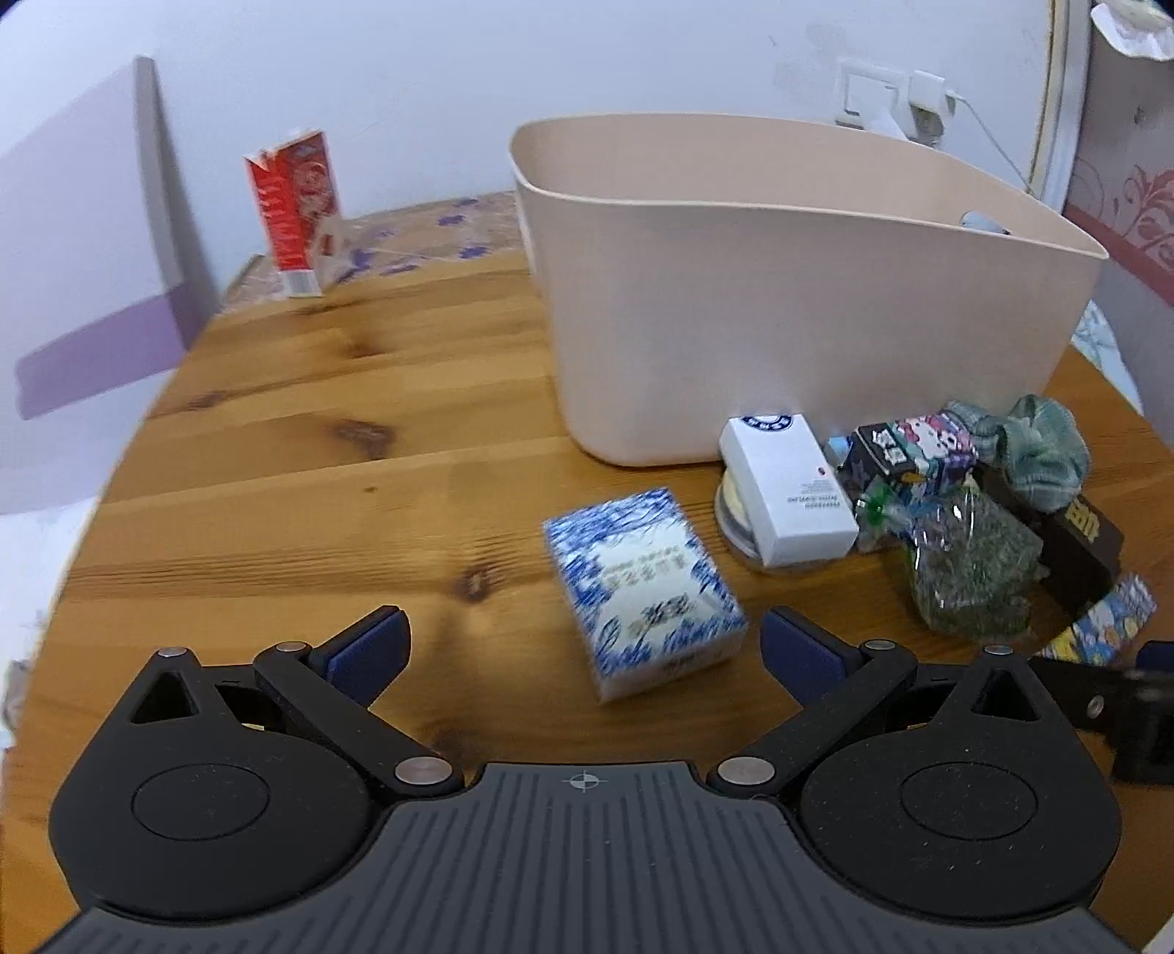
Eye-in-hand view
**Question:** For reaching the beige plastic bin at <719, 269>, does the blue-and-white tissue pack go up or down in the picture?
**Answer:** up

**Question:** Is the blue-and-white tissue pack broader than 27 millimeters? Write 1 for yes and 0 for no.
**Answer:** 1

